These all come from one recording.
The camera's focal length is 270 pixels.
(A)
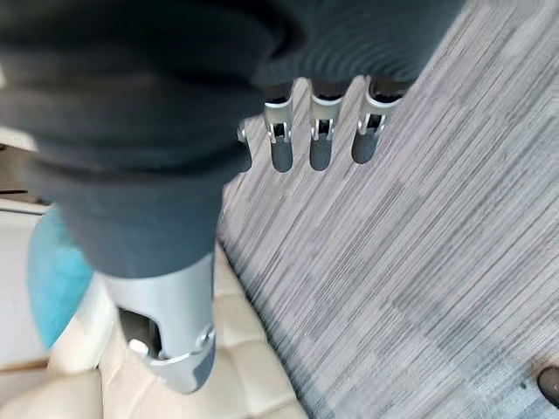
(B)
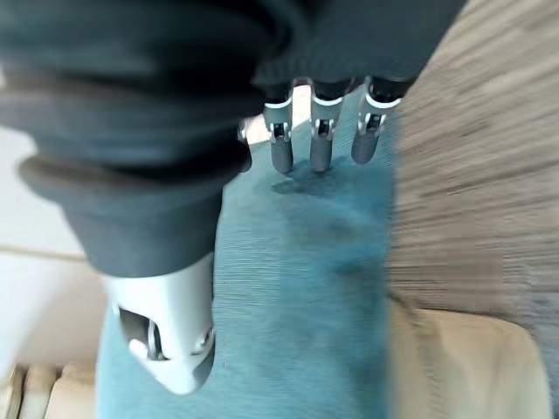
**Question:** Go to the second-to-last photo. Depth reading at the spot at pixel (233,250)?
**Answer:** 42.8 in.

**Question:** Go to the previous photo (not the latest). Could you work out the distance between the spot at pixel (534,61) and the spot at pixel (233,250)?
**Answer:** 37.5 in.

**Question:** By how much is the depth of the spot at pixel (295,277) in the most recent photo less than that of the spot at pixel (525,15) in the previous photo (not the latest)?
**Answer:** 14.2 in.

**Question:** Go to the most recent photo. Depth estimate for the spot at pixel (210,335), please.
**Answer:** 3.1 in.

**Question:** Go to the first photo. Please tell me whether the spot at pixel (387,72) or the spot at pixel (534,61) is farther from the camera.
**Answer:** The spot at pixel (534,61).

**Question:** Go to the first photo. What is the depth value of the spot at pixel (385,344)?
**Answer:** 25.4 in.

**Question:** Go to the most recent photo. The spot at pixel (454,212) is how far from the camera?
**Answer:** 24.0 in.

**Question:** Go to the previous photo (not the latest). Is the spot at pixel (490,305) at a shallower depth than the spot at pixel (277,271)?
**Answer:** Yes.

